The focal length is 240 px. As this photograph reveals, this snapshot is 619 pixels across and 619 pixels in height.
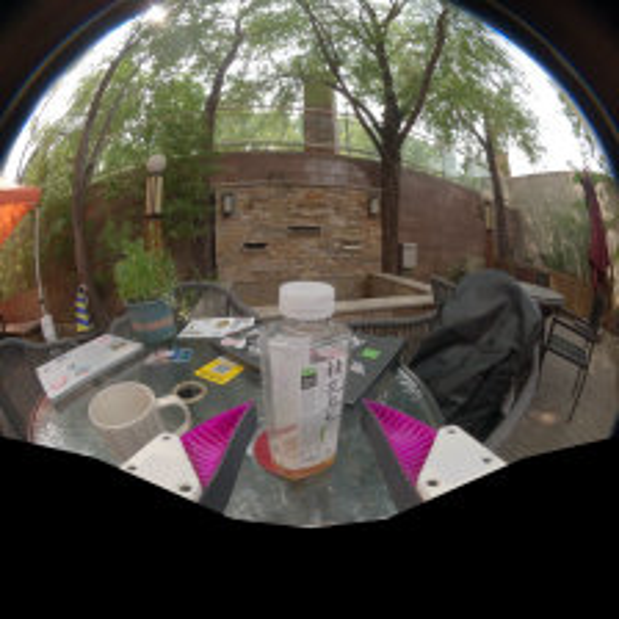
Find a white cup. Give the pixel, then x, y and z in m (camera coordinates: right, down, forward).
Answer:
(125, 413), at (-0.225, 0.128, 0.204)

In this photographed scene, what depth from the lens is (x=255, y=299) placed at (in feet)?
11.235

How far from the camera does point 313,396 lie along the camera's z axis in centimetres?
17.4

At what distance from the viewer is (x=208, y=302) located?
46.61 inches

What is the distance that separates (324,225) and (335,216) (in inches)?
8.63

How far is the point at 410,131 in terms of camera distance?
2.903 m

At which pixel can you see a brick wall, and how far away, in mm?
[291, 227], 3298 mm

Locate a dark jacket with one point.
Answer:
(476, 346)

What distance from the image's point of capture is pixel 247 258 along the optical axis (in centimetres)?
324.9

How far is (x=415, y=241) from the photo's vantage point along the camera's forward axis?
3922 mm

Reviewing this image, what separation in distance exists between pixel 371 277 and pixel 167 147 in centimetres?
351.6

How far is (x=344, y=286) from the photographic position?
3.730 m

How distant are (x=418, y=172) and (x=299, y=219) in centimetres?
247.3

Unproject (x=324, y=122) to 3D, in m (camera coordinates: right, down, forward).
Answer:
(0.224, -3.004, 3.053)

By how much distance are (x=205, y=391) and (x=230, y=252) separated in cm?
309.7

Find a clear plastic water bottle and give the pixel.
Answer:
(305,374)

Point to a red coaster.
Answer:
[266,454]

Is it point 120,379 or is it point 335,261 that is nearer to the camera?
point 120,379

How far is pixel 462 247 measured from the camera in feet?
14.017

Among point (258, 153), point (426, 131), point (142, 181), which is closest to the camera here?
point (142, 181)

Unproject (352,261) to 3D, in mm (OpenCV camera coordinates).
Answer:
(642, -726, 3662)

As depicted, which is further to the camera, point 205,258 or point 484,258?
point 484,258

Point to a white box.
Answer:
(84, 366)
